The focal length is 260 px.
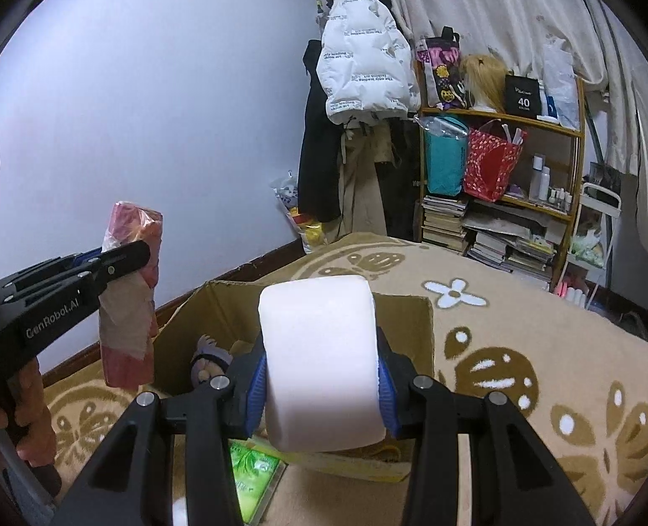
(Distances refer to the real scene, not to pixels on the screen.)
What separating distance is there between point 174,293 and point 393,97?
3.906 feet

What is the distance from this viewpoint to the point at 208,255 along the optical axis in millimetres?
1115

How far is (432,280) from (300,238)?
107.0 centimetres

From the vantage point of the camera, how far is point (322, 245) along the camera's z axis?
4.085ft

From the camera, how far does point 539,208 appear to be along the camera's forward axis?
704 millimetres

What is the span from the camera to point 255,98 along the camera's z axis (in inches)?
38.66

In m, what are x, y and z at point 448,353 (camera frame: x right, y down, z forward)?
(0.155, 0.111, 0.280)

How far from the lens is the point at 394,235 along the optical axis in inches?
46.61

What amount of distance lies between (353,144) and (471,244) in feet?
2.181

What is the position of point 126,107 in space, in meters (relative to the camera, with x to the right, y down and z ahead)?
(-0.765, -0.613, 0.645)

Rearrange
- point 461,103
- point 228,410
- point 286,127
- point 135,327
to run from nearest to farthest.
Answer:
point 228,410
point 135,327
point 461,103
point 286,127

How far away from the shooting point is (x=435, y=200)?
0.988m

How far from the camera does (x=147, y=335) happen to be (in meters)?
0.146

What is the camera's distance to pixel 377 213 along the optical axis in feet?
3.698

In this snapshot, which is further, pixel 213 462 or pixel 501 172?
pixel 501 172

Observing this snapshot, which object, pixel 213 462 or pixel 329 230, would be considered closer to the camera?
pixel 213 462

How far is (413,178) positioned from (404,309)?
3.485ft
